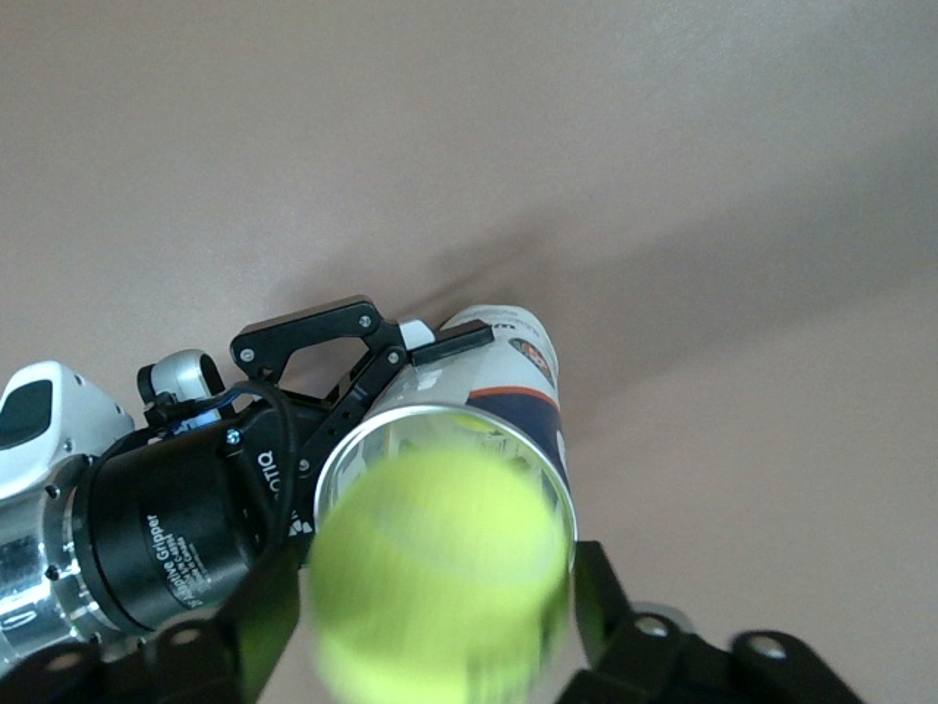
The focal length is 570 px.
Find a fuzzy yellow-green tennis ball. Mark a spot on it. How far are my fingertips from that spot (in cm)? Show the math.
Where the fingertips would meet: pixel (435, 560), depth ≈ 16.4 cm
Fuzzy yellow-green tennis ball: pixel (441, 569), depth ≈ 13.6 cm
Forward = object depth - fingertip depth = 13.6 - 16.4 = -2.8 cm
Right of the fingertips ≈ 0.3 cm
Down from the fingertips ≈ -0.8 cm
Straight-line distance = sqrt(forward^2 + right^2 + down^2) = sqrt((-2.8)^2 + 0.3^2 + (-0.8)^2) = 2.9 cm
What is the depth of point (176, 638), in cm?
10.6
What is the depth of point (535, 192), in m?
0.332
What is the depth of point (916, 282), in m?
0.318
